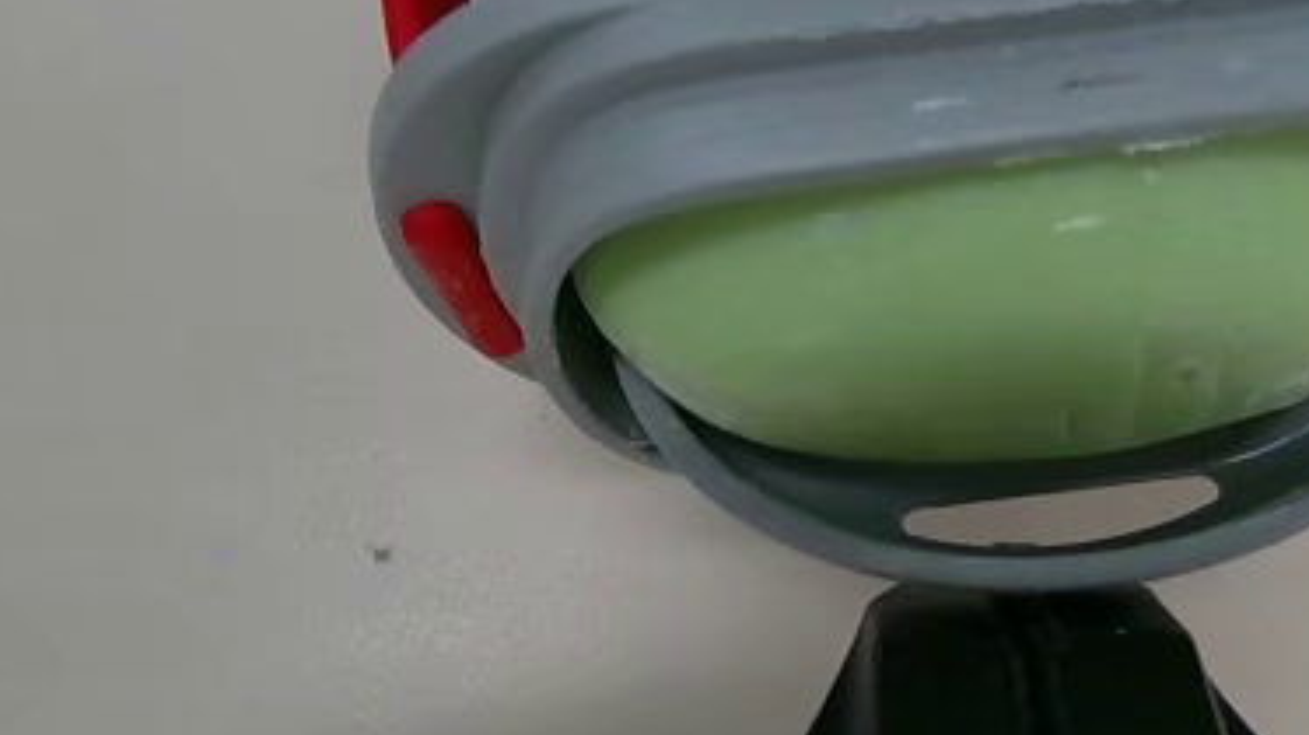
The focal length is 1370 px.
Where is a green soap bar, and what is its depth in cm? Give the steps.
Location: (1100, 302)
Edges: (994, 171), (1030, 456)
Span in pixels = √((1030 − 994)² + (456 − 171)²) = 287 px
Actual span ≈ 1.6 cm
Depth = focal length × actual span ÷ span in pixels = 1370 × 1.6 ÷ 287 = 7.6 cm
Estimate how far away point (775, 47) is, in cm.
6.7
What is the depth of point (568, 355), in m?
0.079
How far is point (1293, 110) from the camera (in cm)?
6.7
